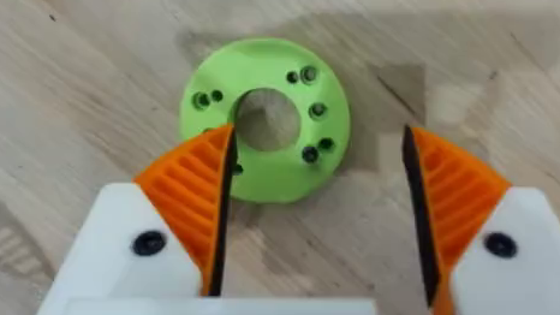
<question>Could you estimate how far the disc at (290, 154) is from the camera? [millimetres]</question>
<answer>about 237 mm</answer>
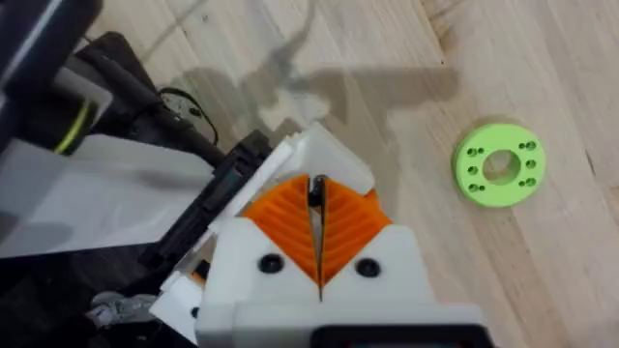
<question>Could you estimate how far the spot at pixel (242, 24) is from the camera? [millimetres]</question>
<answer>about 370 mm</answer>
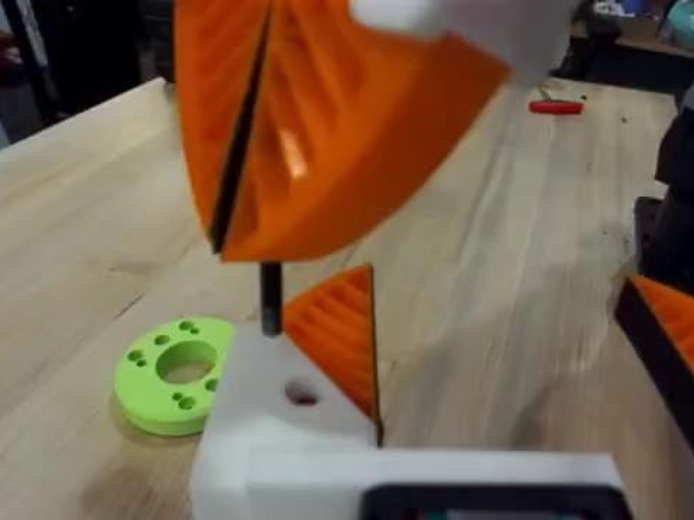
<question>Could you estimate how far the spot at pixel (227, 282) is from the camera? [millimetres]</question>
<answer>about 447 mm</answer>
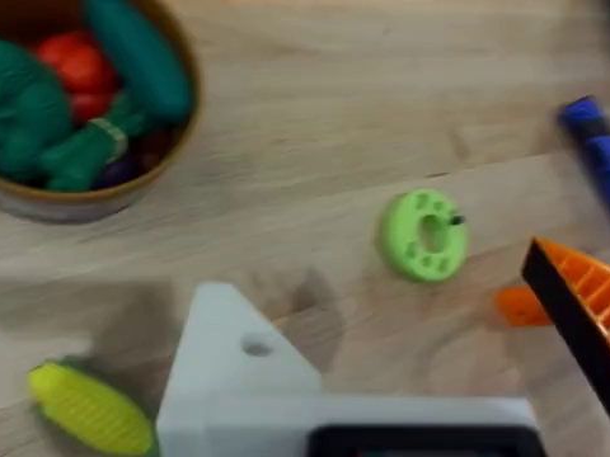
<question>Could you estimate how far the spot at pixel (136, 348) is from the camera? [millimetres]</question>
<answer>about 326 mm</answer>
